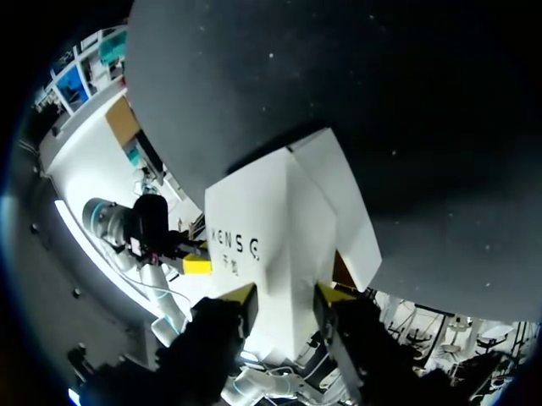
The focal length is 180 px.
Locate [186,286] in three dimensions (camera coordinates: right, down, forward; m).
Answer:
(-1.810, 1.302, 2.802)

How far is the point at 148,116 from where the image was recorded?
328 mm

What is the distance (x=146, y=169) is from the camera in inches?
49.87

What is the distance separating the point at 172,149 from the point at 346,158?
44.5cm

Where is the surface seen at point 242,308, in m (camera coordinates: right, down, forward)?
(-0.019, 0.043, 0.075)

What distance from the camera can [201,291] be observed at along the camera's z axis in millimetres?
2966

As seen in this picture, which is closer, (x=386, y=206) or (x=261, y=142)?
(x=386, y=206)

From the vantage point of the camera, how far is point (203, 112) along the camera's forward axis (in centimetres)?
17.3

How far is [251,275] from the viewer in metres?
0.123

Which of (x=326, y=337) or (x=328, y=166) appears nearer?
(x=326, y=337)

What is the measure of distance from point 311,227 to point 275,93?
3.77 inches

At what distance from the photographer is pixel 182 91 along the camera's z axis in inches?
6.38

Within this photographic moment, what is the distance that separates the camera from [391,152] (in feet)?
0.278

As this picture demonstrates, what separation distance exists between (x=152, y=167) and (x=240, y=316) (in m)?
1.477

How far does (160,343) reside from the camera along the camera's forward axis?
206.5 centimetres

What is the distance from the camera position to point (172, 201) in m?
2.664

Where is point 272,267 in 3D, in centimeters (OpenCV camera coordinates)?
(-0.6, 3.0, 10.3)

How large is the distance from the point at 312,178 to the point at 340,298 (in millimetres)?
66

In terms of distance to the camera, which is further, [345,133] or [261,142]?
[261,142]

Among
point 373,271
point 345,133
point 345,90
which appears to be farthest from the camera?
point 373,271

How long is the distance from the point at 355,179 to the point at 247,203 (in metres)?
0.079

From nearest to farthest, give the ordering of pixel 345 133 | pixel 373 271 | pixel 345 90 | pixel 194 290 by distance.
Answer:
pixel 345 90
pixel 345 133
pixel 373 271
pixel 194 290

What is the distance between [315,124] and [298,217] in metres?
0.065
